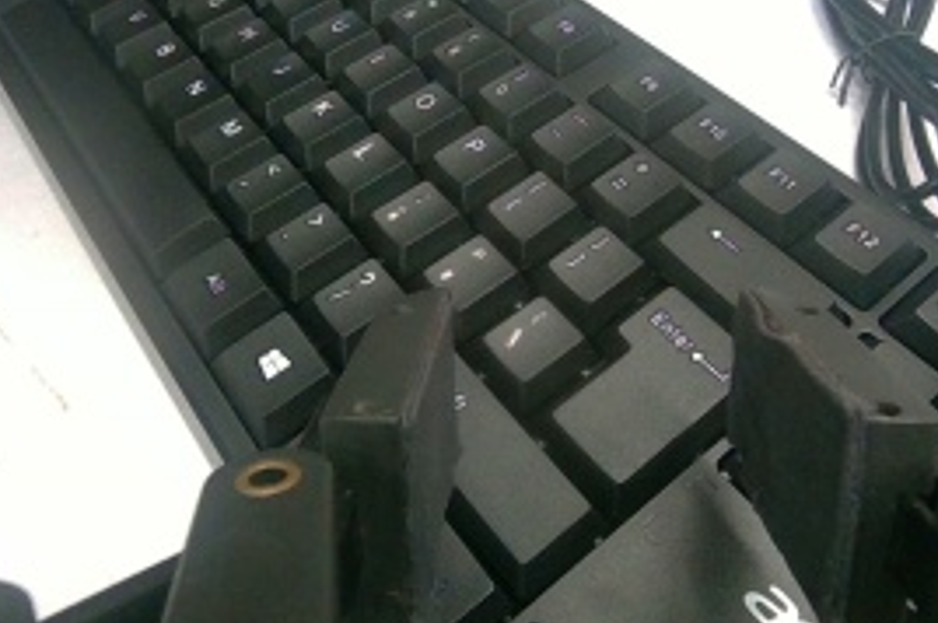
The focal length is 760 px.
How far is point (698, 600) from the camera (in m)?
0.112
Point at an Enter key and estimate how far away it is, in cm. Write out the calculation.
Location: (635, 425)
Edges: (575, 476), (721, 330)
Span in pixels = √((721 - 575)² + (476 - 330)²) = 206 px
Real span ≈ 3.6 cm
Depth = focal length × real span / span in pixels = 760 × 3.6 / 206 = 13.3 cm
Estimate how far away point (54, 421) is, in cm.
15.4
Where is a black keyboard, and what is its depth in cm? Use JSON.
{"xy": [344, 120], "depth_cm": 16.8}
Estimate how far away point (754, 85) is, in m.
0.201
